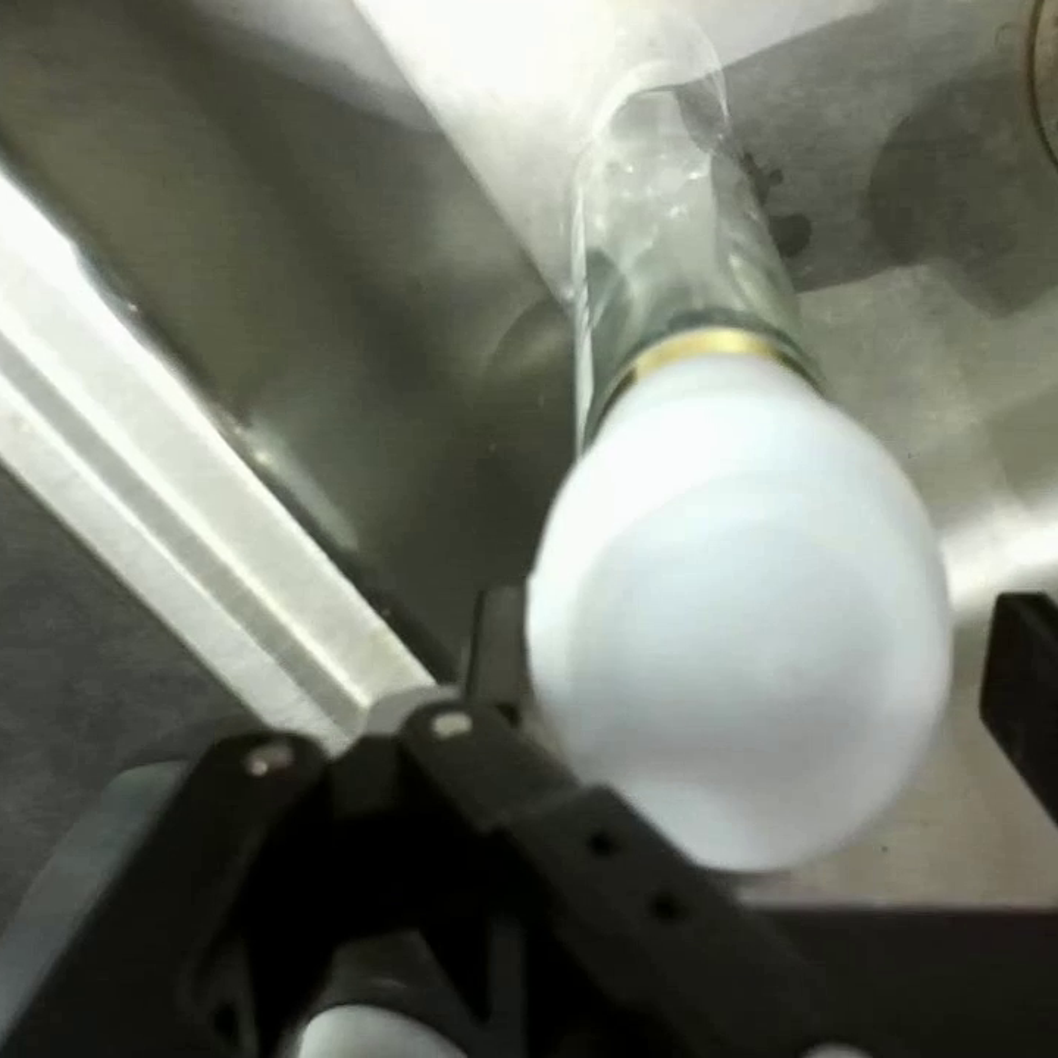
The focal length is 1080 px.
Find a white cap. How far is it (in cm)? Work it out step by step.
Pixel: (739, 612)
Edge pixels: (564, 485), (925, 749)
Size in pixels = √((925 - 564)² + (749 - 485)²) = 447 px
Actual size ≈ 5.3 cm
Distance = focal length × actual size / size in pixels = 1080 × 5.3 / 447 = 12.8 cm
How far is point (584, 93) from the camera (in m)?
0.30
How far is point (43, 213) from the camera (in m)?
0.20
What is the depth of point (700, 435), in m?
0.12
